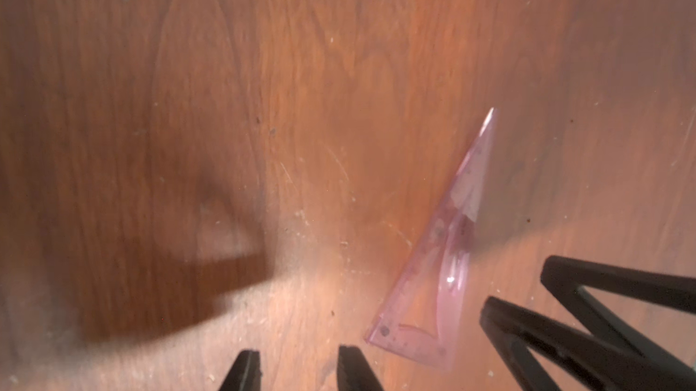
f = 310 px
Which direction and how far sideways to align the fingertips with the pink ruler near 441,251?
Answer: Right 6.7cm
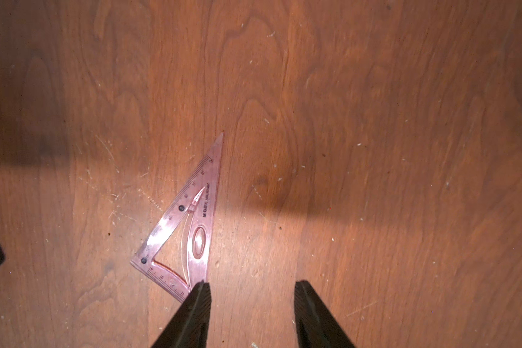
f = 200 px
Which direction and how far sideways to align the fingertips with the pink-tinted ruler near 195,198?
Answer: Left 4.3cm
